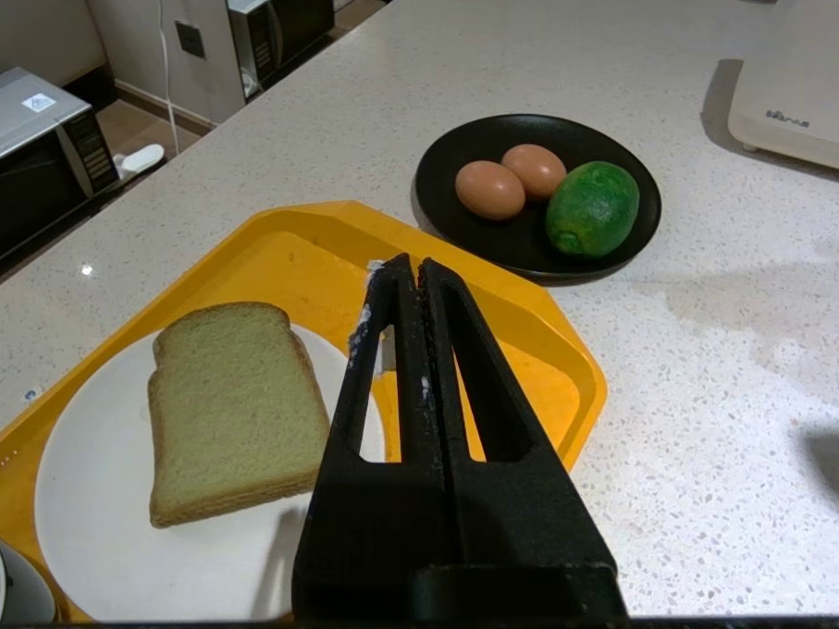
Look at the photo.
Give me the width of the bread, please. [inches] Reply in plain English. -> 4.1 in, roughly.
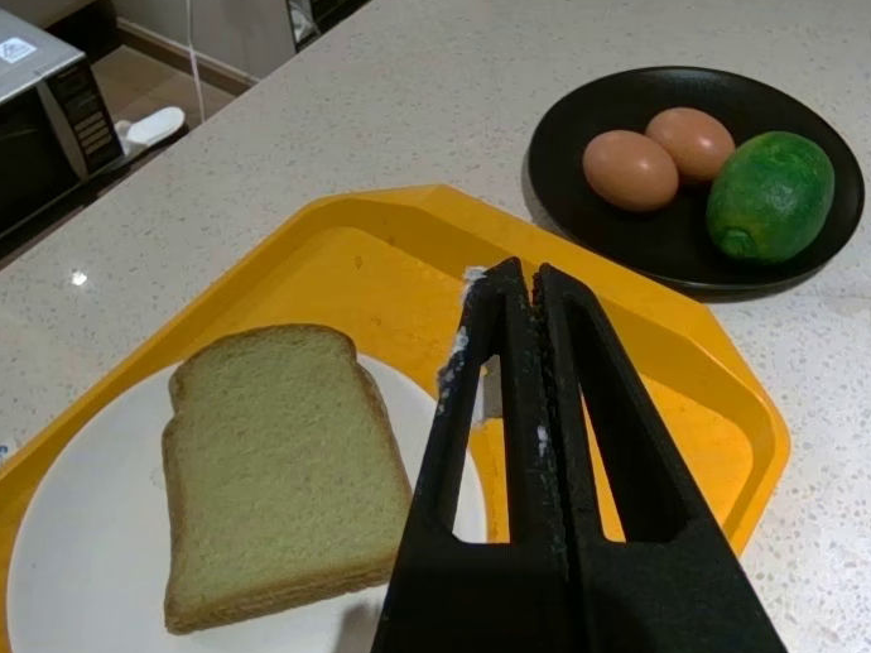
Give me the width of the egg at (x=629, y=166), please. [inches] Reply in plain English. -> 2.3 in, roughly.
